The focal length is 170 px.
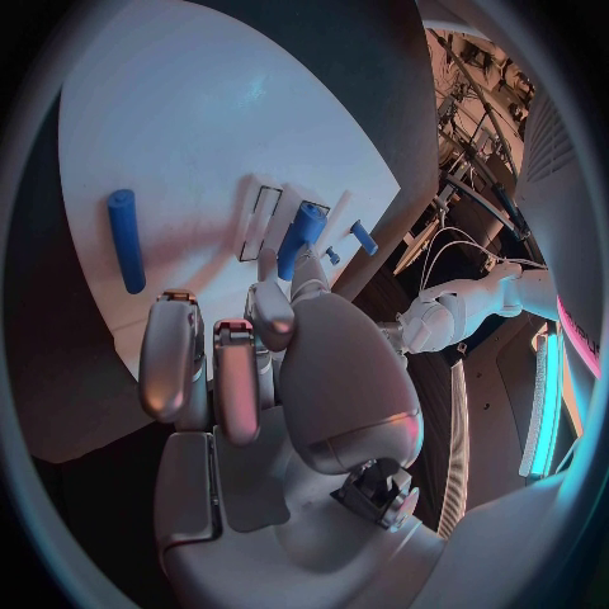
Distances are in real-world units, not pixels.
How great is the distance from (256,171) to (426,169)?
0.40 meters

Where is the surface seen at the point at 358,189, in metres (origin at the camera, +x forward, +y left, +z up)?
(0.182, -0.071, 0.111)

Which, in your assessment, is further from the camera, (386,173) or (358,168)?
(386,173)

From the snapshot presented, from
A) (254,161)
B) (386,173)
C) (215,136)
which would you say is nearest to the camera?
(215,136)

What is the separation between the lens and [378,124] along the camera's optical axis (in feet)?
0.42

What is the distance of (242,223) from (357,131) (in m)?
0.12

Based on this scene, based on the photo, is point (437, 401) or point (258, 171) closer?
point (258, 171)

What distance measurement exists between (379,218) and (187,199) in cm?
31.4

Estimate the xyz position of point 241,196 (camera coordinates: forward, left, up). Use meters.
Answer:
(0.104, 0.040, 0.059)

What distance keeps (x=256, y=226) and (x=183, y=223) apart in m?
0.05

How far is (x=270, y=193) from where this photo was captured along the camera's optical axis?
105 mm

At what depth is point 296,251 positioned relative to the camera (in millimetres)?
140

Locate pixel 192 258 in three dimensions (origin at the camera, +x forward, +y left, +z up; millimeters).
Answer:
(109, 79, 27)

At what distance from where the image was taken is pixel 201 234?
10.2 centimetres

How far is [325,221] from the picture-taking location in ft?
0.45

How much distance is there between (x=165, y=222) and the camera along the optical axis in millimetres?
79

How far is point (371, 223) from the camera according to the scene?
0.904 feet

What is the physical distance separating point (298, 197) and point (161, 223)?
0.307ft

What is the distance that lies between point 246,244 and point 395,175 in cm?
24.8

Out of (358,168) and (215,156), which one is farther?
(358,168)

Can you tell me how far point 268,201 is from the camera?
108mm

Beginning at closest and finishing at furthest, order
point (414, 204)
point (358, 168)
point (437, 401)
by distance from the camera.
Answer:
point (358, 168) → point (414, 204) → point (437, 401)

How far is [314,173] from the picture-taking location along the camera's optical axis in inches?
5.04
